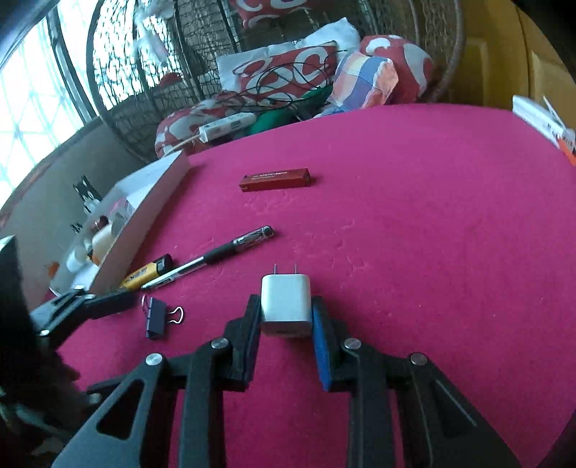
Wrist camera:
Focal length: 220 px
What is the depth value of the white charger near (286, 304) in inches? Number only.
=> 4
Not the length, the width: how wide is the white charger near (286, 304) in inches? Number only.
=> 1
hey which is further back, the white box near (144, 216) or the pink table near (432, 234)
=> white box
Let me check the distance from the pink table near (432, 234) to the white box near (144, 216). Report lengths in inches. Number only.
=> 13
